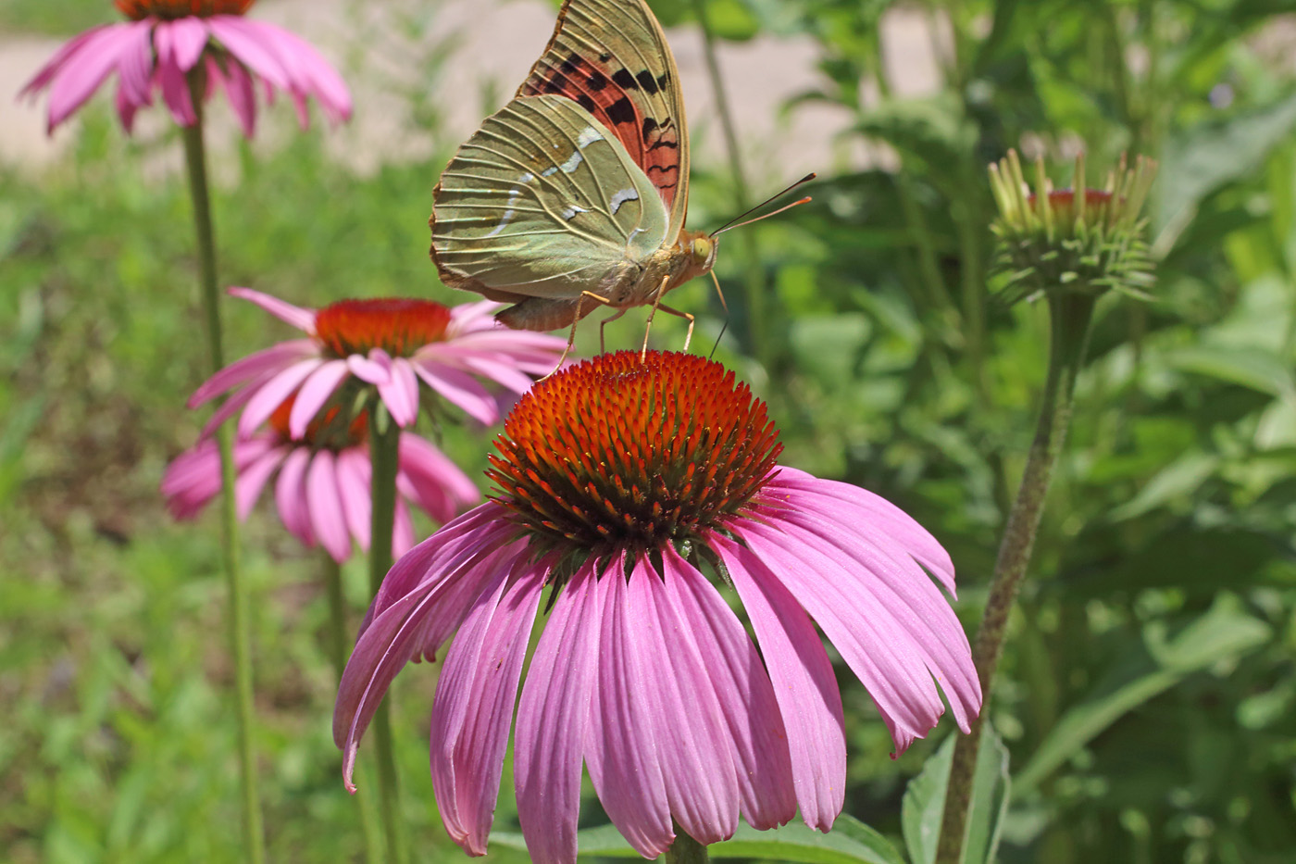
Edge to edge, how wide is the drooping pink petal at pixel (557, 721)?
~0.8 centimeters
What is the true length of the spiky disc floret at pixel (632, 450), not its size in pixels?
~4.0 centimeters
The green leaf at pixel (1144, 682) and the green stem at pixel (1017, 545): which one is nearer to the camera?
the green stem
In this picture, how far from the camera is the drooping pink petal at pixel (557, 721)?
~20.3 centimeters
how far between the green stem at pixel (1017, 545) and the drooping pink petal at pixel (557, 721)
~7.3 centimeters
